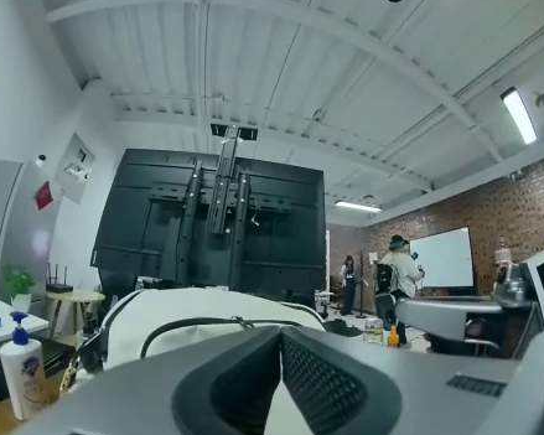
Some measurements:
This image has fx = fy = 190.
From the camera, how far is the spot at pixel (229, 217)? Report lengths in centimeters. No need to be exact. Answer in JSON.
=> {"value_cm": 85}
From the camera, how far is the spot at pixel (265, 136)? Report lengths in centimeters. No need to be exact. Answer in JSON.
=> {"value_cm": 250}
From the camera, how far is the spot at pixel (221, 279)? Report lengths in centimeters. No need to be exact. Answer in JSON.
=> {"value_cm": 78}
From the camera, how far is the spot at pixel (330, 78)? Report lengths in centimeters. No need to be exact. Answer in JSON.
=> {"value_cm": 172}
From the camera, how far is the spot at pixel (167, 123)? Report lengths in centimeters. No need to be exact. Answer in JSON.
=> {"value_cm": 217}
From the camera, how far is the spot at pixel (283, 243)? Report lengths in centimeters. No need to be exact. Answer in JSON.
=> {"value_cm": 91}
